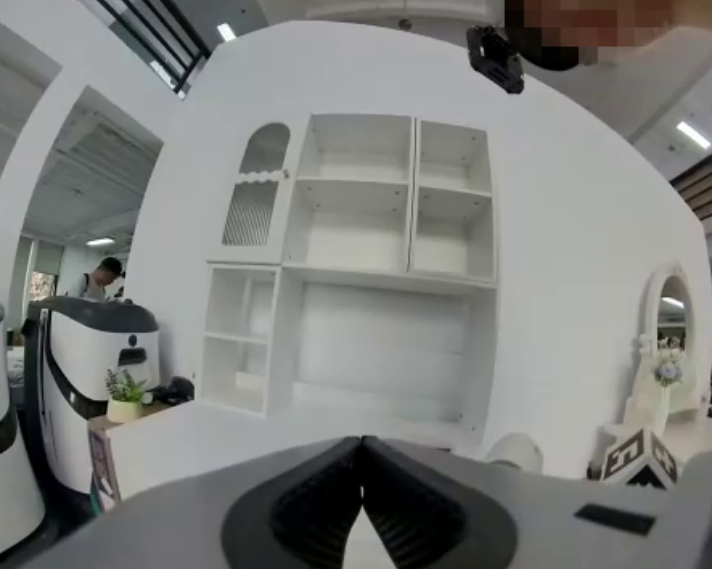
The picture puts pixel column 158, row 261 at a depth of one hundred twenty-seven centimetres.
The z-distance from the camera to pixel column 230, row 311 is ninety centimetres.
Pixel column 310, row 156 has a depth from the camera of ninety-five centimetres.
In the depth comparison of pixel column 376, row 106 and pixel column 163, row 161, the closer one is pixel column 376, row 106.
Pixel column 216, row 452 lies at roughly forty-four centimetres from the camera.
